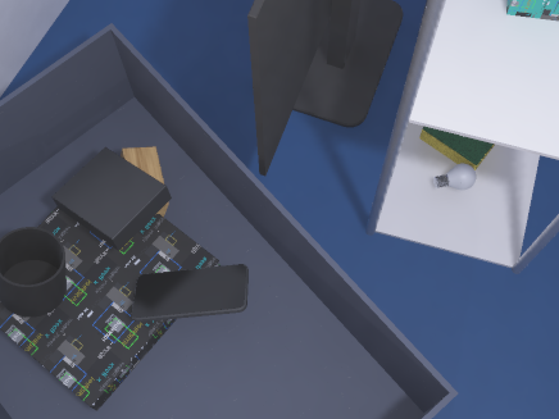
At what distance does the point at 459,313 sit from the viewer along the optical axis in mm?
1046

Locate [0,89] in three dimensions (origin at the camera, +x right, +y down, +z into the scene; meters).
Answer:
(-0.393, -0.169, 1.157)

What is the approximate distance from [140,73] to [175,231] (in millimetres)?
204

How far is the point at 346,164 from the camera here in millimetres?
1123

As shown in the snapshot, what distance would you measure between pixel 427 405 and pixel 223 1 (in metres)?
0.66

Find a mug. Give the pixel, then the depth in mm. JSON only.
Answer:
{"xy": [26, 265], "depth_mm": 1020}

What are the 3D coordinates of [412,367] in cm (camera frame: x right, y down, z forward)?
(14.7, 17.5, 89.6)

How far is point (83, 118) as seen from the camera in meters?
1.11

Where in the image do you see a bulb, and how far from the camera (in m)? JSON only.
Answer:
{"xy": [457, 177], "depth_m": 1.075}

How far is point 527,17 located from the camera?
82.8 cm

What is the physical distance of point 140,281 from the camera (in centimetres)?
101.3

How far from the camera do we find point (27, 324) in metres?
1.00

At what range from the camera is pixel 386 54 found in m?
1.18

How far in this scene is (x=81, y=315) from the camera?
100.9cm
